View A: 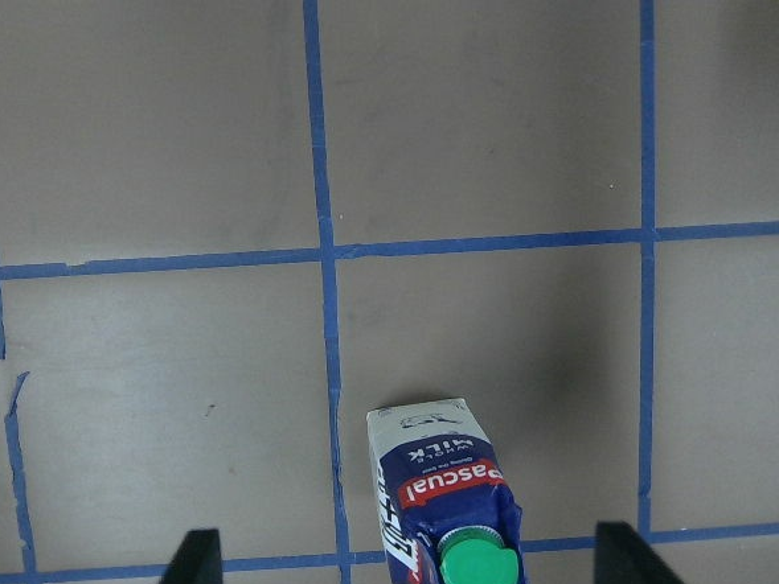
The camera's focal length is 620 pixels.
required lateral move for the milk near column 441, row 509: Right
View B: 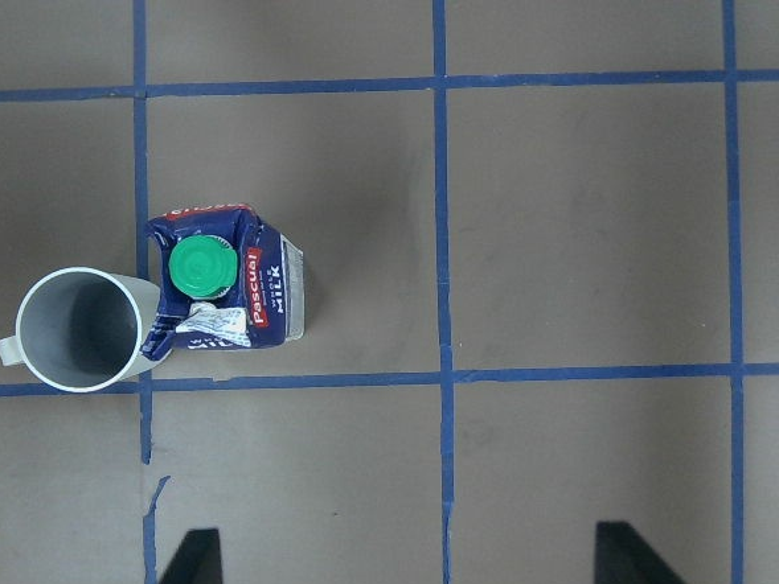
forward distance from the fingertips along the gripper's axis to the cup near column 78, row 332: 33 cm
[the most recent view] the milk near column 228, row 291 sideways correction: Left by 8 cm
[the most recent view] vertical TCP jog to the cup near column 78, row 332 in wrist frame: Up by 1 cm
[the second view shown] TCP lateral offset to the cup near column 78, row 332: Left by 23 cm
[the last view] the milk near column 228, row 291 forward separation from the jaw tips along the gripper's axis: 16 cm
